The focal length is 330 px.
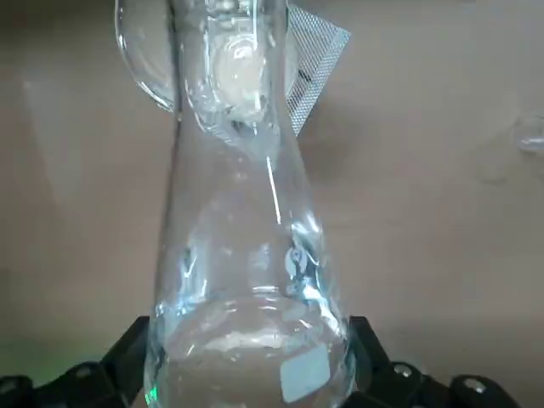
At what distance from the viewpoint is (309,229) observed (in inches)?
16.57

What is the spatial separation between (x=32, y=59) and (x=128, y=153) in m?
0.176

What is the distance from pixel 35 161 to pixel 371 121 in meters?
0.464

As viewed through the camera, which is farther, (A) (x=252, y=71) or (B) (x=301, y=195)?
(B) (x=301, y=195)

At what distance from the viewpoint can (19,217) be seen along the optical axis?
487 mm

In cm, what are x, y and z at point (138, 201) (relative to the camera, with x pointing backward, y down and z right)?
(-45.8, -0.5, -18.8)

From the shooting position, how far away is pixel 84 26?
16.47 inches

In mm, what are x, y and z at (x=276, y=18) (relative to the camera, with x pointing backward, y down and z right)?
(-251, -143, 3)

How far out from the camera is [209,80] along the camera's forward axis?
0.255 m

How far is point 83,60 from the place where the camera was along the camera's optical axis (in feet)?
1.402

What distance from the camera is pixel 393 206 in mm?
414

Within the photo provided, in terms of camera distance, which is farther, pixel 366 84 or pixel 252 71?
pixel 366 84

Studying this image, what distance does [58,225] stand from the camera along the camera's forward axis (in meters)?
0.481

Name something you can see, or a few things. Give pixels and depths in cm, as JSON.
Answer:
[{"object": "conical flask", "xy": [246, 255], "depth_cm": 23.7}]

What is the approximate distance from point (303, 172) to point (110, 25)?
1.004ft

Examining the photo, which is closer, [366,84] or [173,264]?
[173,264]

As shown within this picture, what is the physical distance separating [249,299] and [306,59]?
197 mm

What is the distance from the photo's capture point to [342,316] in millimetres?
410
